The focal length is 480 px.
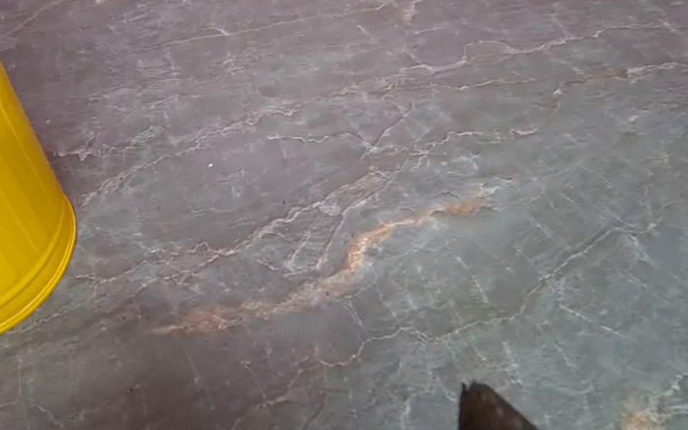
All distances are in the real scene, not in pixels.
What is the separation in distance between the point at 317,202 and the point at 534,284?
3.99 inches

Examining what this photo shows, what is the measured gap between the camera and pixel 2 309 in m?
0.183

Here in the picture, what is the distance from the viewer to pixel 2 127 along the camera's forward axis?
0.495 ft

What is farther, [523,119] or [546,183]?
[523,119]

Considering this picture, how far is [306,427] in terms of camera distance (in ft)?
0.643

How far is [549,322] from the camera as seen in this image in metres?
0.236

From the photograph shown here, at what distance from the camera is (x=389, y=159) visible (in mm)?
279

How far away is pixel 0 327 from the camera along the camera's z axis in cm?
18.9

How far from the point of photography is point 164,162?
257 mm

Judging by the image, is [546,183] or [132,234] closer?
[132,234]

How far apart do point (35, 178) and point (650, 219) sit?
0.289 meters

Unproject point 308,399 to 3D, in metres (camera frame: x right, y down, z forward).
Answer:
(-0.016, 0.067, 0.201)

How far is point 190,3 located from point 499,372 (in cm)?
30.6

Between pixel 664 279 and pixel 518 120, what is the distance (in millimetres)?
99

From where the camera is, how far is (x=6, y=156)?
15.5cm

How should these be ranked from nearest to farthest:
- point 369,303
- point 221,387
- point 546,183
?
point 221,387 → point 369,303 → point 546,183

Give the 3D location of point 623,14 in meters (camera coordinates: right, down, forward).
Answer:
(0.191, -0.136, 0.380)

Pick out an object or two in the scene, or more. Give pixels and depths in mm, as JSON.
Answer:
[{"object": "dark grey veined counter", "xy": [356, 130], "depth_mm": 289}]
